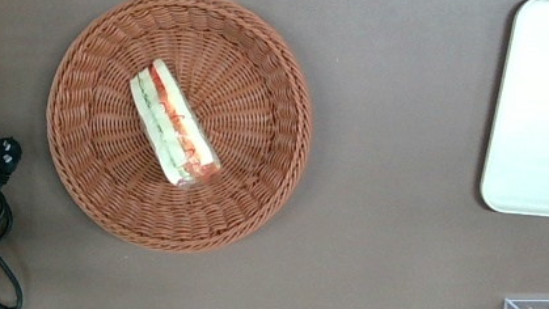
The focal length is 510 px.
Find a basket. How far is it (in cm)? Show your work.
Location: (236, 72)
Endpoints: (47, 121), (311, 121)
Size in pixels = 311 - 47 = 264 px
Real size ~ 29.2 cm
Distance from the camera = focal length * real size / size in pixels = 510 * 29.2 / 264 = 56.4 cm
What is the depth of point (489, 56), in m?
0.604
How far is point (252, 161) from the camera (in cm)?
60.8
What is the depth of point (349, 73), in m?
0.607
